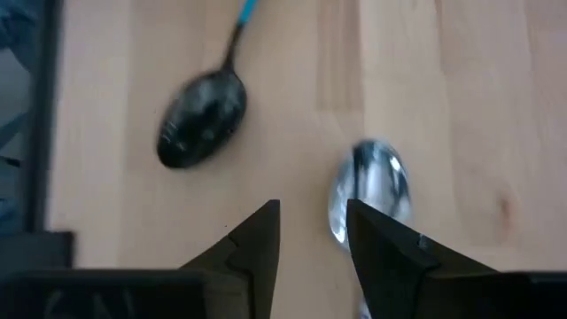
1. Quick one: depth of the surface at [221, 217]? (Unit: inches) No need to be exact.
6
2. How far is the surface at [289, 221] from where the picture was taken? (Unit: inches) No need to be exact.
6
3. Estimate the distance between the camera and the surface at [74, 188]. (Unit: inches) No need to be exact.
7
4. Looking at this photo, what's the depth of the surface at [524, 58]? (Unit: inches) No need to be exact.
6
